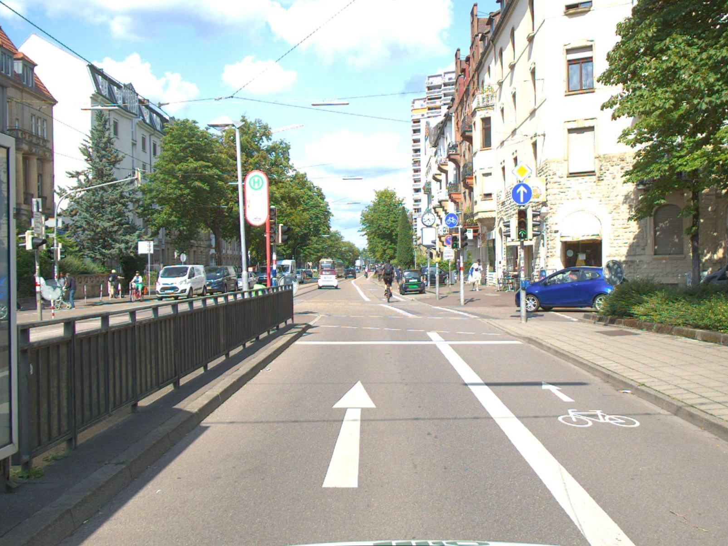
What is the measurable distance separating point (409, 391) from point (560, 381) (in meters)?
2.31

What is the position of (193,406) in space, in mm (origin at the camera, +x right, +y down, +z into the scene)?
(-1701, 1277, 7430)

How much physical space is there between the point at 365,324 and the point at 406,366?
28.2 feet

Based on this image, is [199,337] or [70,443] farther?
[199,337]

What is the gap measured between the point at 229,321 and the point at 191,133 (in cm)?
4589

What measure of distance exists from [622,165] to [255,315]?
2259 cm

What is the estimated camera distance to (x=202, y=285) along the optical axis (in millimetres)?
45795

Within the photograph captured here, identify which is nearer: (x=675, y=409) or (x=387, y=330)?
(x=675, y=409)

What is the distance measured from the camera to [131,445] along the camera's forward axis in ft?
18.7

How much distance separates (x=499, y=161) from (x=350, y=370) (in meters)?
37.2

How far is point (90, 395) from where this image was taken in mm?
5890

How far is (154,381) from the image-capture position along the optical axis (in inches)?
300

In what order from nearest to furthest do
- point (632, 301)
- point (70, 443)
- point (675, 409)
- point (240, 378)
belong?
point (70, 443) < point (675, 409) < point (240, 378) < point (632, 301)

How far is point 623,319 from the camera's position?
679 inches

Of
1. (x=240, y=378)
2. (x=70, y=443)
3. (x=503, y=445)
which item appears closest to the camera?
(x=70, y=443)

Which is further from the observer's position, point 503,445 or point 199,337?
point 199,337

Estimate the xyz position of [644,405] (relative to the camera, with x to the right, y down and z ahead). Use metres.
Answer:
(3.16, 1.42, 8.17)

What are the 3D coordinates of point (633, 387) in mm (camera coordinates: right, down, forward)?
(3432, 1388, 9243)

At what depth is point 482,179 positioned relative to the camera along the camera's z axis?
4768 centimetres

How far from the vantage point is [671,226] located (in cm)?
3036

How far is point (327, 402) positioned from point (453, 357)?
4.67 m

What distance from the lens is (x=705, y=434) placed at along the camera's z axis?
6713mm

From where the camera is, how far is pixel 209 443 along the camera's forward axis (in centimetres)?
643
